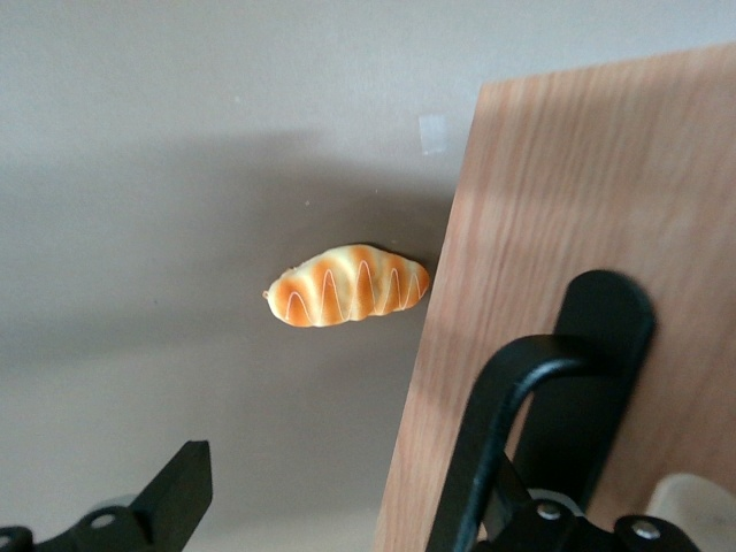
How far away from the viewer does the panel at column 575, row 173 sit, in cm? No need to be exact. 14
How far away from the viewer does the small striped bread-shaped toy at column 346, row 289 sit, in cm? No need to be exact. 34
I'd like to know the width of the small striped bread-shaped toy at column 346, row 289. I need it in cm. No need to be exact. 6
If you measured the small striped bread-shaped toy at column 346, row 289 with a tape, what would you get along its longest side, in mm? 136
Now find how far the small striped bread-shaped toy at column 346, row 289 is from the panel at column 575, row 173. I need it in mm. 222
